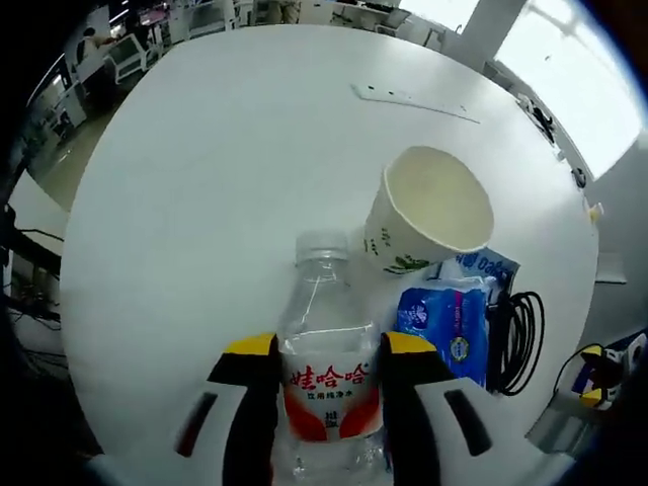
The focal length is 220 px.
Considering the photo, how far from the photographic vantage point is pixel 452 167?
0.377 ft

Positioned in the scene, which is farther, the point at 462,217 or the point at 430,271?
the point at 430,271

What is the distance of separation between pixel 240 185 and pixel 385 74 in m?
0.369

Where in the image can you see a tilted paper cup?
(425, 213)

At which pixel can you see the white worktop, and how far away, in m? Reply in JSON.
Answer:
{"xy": [223, 182], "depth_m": 0.175}

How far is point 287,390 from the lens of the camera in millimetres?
84

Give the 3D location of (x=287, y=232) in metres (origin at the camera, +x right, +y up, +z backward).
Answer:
(-0.035, 0.007, -0.167)

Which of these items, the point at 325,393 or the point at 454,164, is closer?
the point at 325,393

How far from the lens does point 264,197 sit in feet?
0.576

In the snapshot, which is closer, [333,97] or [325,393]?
[325,393]

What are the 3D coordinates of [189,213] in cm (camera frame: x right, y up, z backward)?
(-12.5, 2.5, -15.9)

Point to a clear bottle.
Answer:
[326,354]

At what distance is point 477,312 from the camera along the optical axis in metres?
0.119

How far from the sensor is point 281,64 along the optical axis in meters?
0.281

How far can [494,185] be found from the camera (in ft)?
0.814

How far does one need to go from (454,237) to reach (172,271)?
210mm

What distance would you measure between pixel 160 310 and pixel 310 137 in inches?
8.72

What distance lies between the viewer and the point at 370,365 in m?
0.084

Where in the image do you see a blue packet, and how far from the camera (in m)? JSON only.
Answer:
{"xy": [446, 319], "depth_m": 0.126}

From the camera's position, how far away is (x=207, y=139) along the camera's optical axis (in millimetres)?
192

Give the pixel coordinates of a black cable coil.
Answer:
[518,339]

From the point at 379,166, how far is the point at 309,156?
0.073 metres

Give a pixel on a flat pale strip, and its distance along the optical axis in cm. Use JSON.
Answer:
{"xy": [410, 99], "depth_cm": 29.0}
